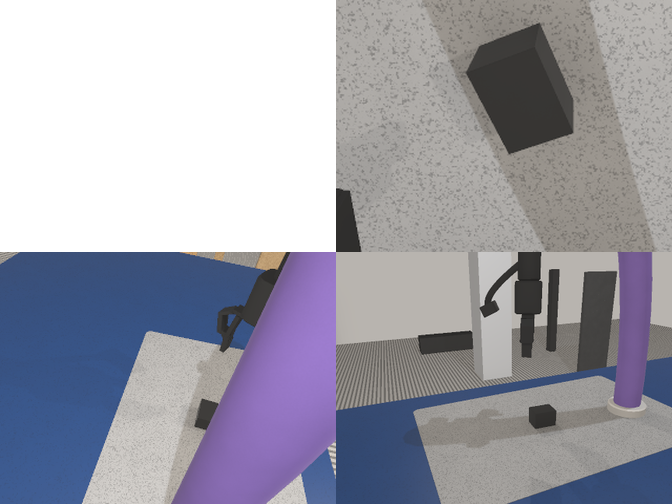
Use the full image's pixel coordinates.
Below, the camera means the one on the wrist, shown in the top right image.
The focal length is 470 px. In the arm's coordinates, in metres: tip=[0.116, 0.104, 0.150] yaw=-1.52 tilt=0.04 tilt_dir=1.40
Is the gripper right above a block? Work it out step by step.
Block: at (523, 88)
Going straight down, the gripper lands at: (559, 12)
Error right in the image ≈ -0.016 m
Error up in the image ≈ -0.028 m
Image right, in the arm's axes = (cos(yaw), sin(yaw)) = (cos(-1.52), sin(-1.52)) = (0.051, -0.999)
Image up, in the arm's axes = (-sin(yaw), cos(yaw)) = (0.999, 0.051)
Move = error right × image right + error up × image up = -0.016 × (0.051, -0.999) + (-0.028) × (0.999, 0.051) = (-0.029, 0.015) m
Target = tip + move = (0.116, 0.104) + (-0.029, 0.015) = (0.087, 0.119) m
Distance to move = √((-0.029)² + 0.015²) = 0.033 m
Lined up (within 0.02 m)? 0.033 ≥ 0.02, so no
